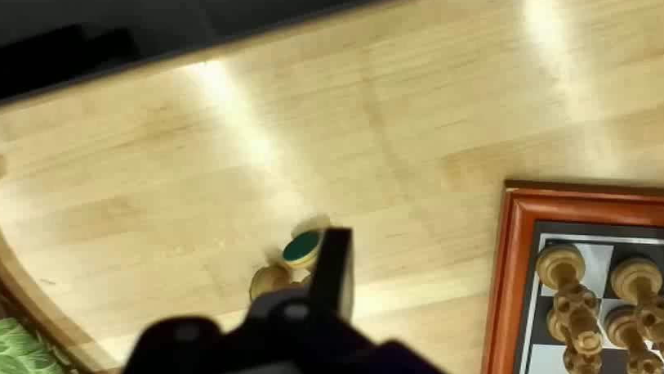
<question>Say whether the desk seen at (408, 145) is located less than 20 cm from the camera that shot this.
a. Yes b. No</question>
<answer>b</answer>
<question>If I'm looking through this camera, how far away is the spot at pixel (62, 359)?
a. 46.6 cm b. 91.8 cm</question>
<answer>a</answer>
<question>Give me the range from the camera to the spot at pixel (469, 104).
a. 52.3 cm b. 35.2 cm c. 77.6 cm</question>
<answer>b</answer>
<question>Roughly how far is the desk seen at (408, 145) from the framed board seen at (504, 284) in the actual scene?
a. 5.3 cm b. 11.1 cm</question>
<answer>b</answer>
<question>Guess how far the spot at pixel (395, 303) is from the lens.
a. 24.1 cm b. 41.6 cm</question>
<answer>b</answer>
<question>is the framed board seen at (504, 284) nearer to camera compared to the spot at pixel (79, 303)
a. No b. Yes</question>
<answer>b</answer>
